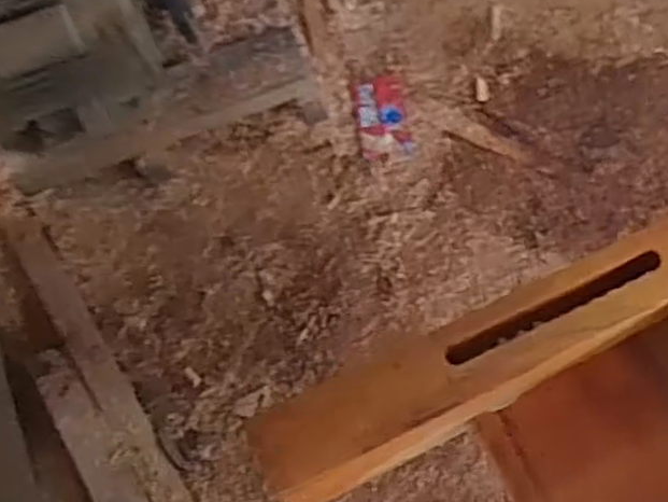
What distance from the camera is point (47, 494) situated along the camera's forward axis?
1488 mm

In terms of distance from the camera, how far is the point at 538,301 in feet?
1.59

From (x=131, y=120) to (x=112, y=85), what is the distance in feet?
0.25

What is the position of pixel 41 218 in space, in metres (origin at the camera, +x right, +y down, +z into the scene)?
(-0.530, -0.047, 1.648)

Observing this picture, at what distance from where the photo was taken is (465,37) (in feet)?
5.53

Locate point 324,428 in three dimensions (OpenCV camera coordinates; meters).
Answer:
(-0.005, 0.105, 0.465)

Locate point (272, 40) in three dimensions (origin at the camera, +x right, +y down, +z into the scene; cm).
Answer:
(-9.9, -38.0, 160.1)

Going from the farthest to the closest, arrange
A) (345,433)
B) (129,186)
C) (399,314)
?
1. (129,186)
2. (399,314)
3. (345,433)

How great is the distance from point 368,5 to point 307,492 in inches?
57.00

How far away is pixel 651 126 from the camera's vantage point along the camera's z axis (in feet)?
5.01

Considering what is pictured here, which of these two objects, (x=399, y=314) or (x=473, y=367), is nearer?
(x=473, y=367)

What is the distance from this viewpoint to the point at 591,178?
1514 millimetres

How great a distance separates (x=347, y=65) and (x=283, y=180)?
0.27m

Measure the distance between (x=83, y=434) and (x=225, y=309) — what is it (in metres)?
0.33

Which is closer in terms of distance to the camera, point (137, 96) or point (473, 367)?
point (473, 367)

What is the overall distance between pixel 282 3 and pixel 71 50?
18.12 inches

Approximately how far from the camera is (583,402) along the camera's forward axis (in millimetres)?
480

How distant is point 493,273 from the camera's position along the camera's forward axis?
148.5 centimetres

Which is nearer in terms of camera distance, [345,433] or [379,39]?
[345,433]

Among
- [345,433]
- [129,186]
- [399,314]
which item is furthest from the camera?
[129,186]

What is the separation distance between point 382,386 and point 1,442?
119.9 cm

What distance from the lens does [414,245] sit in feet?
5.05

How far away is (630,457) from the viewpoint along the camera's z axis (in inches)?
18.03
